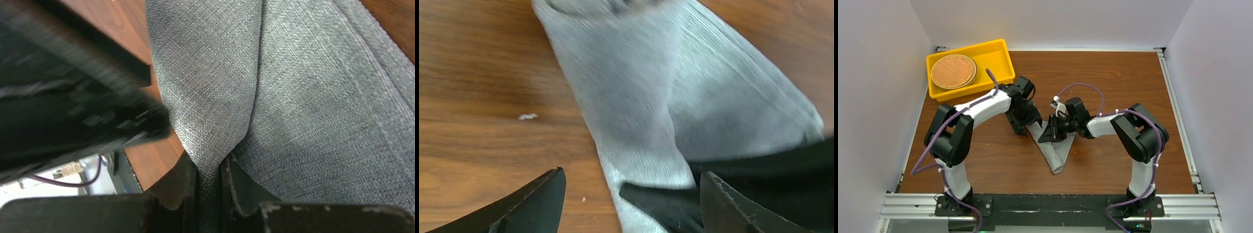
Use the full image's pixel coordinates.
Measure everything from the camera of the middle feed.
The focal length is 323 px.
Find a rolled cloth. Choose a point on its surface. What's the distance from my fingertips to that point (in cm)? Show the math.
Where the fingertips would meet: at (631, 177), depth ≈ 14.8 cm
Rolled cloth: at (628, 64), depth ≈ 13.7 cm
Ahead = object depth - fingertip depth = 13.7 - 14.8 = -1.1 cm
Right of the fingertips ≈ -0.1 cm
Down from the fingertips ≈ -5.0 cm
Total distance = √(ahead² + right² + down²) = √((-1.1)² + (-0.1)² + (-5.0)²) = 5.1 cm
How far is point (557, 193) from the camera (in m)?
0.136
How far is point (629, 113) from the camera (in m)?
0.154
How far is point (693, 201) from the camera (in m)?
0.168
